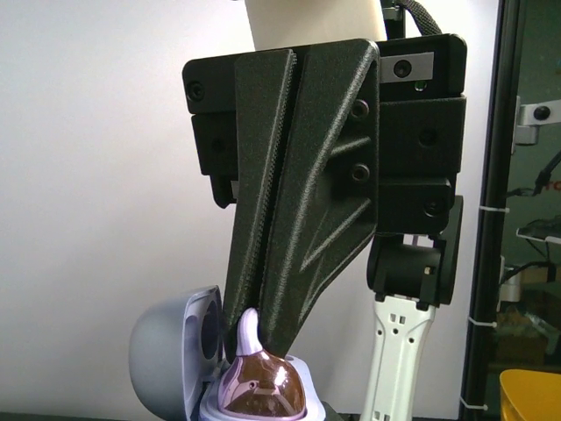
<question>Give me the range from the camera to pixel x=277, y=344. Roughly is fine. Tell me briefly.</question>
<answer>Roughly 4 inches from the viewpoint.</answer>
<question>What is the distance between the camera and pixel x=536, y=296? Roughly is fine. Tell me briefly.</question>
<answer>About 108 inches.</answer>
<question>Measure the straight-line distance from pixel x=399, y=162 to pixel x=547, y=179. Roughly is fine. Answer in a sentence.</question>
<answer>The distance is about 17 inches.</answer>
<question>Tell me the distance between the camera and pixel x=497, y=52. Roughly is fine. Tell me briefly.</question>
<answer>Depth: 26 inches.</answer>
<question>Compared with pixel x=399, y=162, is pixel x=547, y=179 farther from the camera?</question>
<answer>Yes</answer>
